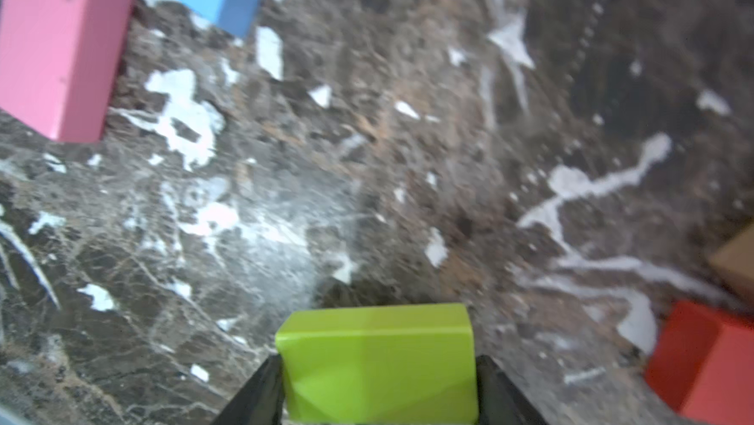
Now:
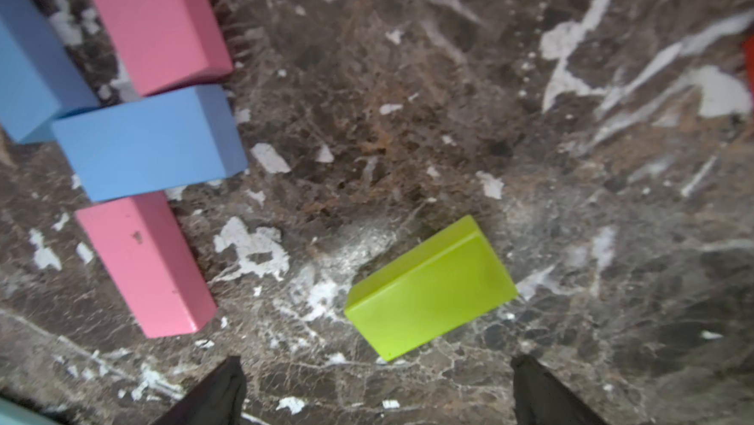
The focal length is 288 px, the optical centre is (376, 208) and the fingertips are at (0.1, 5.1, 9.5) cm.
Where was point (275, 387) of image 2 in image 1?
[96, 267]
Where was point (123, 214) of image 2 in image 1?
out of view
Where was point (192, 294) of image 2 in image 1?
[81, 104]
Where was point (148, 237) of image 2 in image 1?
[81, 3]
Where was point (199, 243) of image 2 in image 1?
[134, 64]
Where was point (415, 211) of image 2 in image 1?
[359, 215]
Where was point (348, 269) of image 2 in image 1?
[260, 215]
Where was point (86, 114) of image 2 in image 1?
out of view
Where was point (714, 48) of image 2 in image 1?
[658, 286]
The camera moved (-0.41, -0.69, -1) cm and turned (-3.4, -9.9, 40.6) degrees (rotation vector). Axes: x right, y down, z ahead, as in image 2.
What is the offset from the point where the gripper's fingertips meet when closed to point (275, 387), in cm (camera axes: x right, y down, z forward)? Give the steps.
Match in image 1: (96, 267)
Lens distortion: small, but non-square pixels can throw off triangulation
Depth by eye ≈ 15.5 cm
Right of the camera ≈ -5.5 cm
Down from the camera ≈ 9.0 cm
Offset = (right, down, depth) - fingertips = (-5.5, 9.0, 15.5) - (0.1, 5.1, 9.5) = (-5.6, 3.9, 6.0) cm
Would closing now pinch that exact spot? no
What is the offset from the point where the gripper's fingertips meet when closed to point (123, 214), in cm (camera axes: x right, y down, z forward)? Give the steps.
Match in image 1: out of view, so can't triangulate
Depth by eye ≈ 11.1 cm
Right of the camera = (x - centre x) × depth / focal length = (123 - 376) × 11.1 / 288 = -9.8 cm
Down from the camera = (y - centre y) × depth / focal length = (214 - 208) × 11.1 / 288 = 0.2 cm
Offset = (right, down, depth) - fingertips = (-9.8, 0.2, 11.1) - (0.1, 5.1, 9.5) = (-9.9, -4.9, 1.6) cm
Would closing now pinch that exact spot? no
